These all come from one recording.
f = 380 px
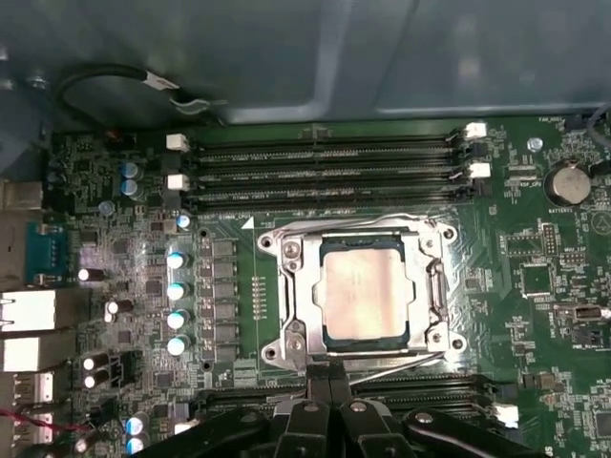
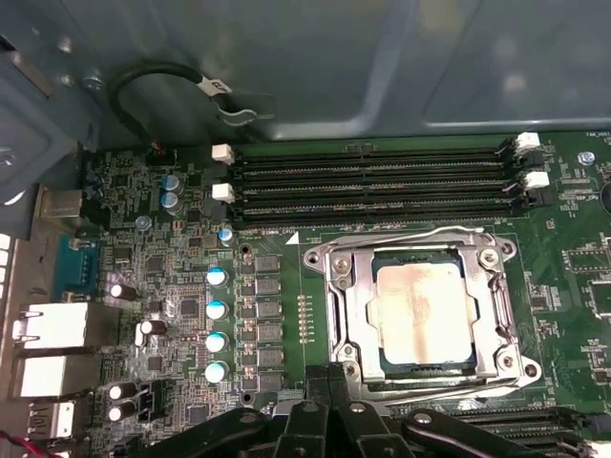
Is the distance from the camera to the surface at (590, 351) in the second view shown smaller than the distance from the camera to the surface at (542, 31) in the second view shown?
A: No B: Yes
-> A
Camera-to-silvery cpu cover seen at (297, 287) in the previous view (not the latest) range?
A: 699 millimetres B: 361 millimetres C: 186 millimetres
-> C
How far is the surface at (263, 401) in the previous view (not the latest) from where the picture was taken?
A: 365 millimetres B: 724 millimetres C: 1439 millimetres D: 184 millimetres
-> D
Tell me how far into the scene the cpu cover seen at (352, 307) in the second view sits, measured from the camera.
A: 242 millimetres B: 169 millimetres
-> B
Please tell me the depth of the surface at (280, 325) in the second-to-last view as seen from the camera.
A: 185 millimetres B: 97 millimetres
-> A
